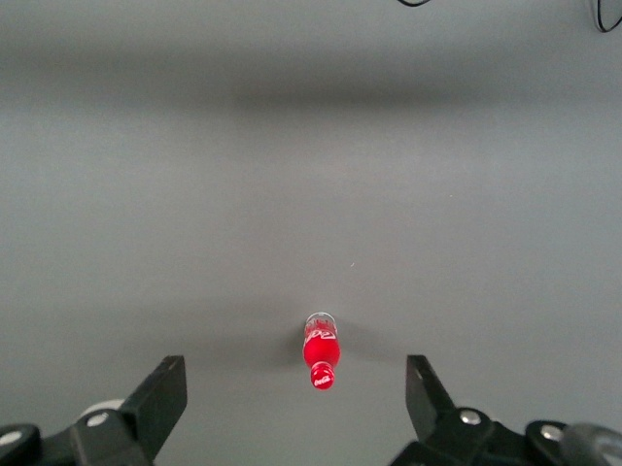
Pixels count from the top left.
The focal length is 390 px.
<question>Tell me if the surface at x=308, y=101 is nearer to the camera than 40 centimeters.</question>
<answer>no</answer>
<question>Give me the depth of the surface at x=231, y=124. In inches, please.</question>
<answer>23.9 inches.</answer>
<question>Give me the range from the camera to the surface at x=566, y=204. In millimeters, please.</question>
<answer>Approximately 621 millimeters.</answer>
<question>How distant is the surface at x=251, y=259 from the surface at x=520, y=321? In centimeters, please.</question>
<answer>The distance is about 45.7 centimeters.</answer>
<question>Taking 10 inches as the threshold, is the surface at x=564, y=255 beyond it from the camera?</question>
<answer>yes</answer>
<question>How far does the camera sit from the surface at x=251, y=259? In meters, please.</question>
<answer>Looks like 0.630 meters.</answer>
